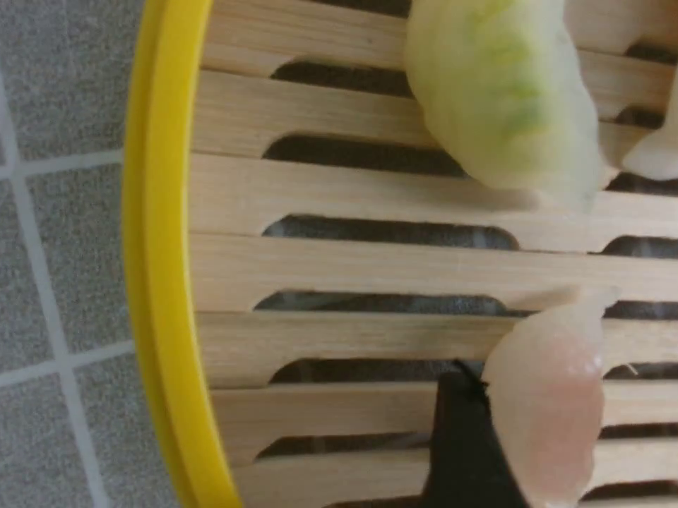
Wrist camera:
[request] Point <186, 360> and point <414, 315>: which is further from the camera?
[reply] point <414, 315>
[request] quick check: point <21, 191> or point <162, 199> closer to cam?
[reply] point <162, 199>
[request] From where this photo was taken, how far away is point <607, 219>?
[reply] 0.140 m
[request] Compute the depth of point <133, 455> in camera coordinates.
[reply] 0.140 m
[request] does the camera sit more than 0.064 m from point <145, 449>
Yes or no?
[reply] yes
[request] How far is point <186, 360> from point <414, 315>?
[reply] 0.057 m
